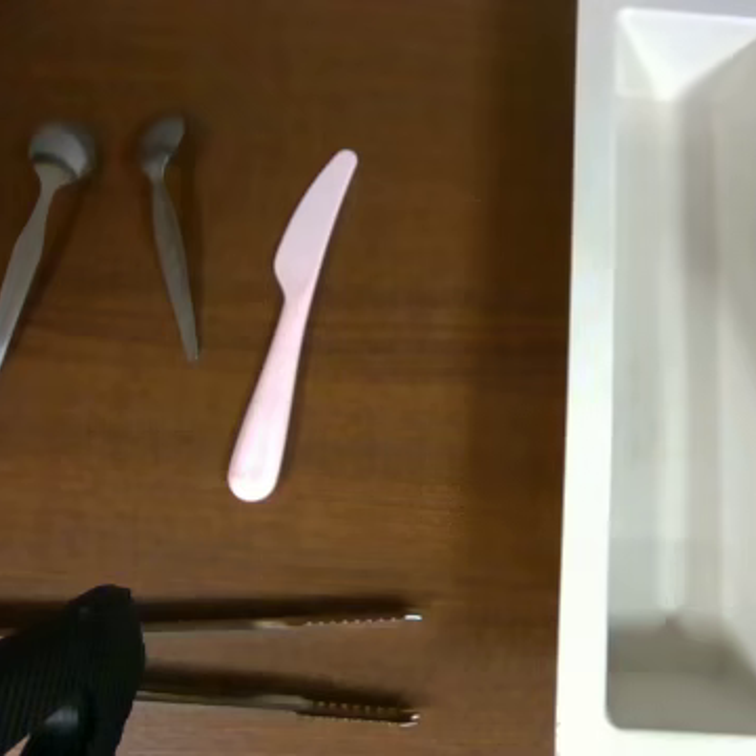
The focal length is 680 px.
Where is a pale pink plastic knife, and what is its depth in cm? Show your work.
Location: (257, 460)
Endpoints: (243, 497), (328, 161)
Size in pixels = √((328 − 243)² + (497 − 161)²) = 347 px
Real size ≈ 16.5 cm
Depth = focal length × real size ÷ size in pixels = 680 × 16.5 ÷ 347 = 32.3 cm
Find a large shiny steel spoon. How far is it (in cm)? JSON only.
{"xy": [59, 143], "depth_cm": 32.6}
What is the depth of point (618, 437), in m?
0.31
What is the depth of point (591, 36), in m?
0.30
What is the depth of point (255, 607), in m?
0.29
